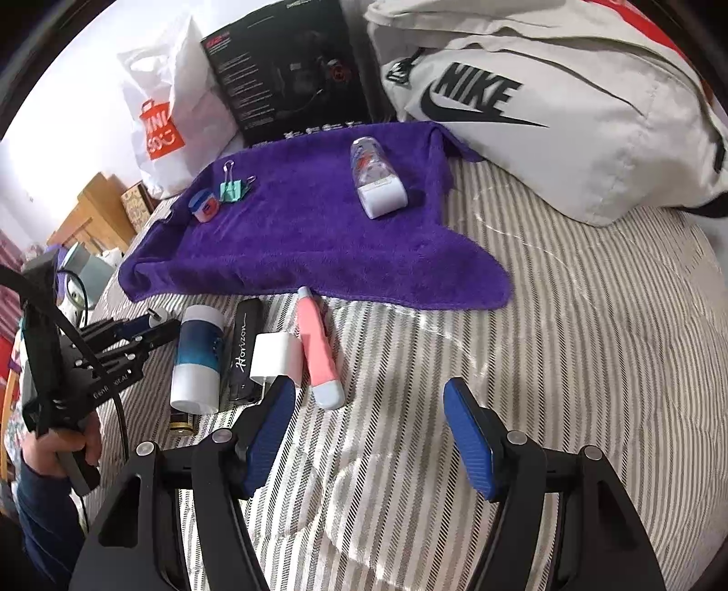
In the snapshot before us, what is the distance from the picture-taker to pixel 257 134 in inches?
13.86

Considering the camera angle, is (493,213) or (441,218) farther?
(493,213)

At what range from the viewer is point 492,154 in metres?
0.22

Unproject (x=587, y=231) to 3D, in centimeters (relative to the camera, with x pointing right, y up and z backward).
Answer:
(18.8, 6.7, -18.2)

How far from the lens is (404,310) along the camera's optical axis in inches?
7.06

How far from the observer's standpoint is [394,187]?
205 mm

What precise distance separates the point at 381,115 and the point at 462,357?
0.35 meters

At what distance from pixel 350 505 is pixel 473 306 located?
13.7 cm

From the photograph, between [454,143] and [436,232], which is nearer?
[436,232]

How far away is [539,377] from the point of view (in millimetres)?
137

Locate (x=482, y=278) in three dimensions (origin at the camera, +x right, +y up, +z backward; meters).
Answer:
(0.069, 0.019, -0.160)

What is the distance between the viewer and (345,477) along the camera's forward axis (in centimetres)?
13.2

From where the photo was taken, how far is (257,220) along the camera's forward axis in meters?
0.26

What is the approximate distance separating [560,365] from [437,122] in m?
0.25

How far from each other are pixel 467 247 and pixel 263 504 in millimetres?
196

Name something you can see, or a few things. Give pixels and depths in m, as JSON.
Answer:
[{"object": "pink tube", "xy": [316, 346], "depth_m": 0.166}, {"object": "black box", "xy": [245, 350], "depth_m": 0.176}, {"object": "white charger", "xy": [275, 355], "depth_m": 0.154}]

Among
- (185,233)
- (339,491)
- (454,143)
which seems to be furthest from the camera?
(185,233)

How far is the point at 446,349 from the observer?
160mm
